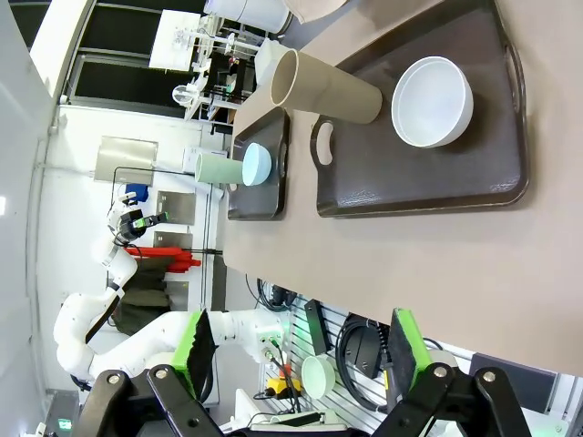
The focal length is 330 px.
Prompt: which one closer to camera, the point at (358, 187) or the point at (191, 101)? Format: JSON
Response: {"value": "point at (358, 187)"}

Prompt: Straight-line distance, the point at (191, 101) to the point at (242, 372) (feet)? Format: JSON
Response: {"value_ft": 9.6}

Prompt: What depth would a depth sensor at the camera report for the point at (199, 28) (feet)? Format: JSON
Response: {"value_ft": 9.6}

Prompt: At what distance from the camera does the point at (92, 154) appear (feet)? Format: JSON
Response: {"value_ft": 12.3}

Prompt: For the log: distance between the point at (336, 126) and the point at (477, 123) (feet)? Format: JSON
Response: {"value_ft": 1.0}

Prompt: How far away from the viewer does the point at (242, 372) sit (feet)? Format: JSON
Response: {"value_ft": 11.1}

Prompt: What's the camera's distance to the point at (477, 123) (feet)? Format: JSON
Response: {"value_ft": 1.1}

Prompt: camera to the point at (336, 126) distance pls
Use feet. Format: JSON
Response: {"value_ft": 2.0}

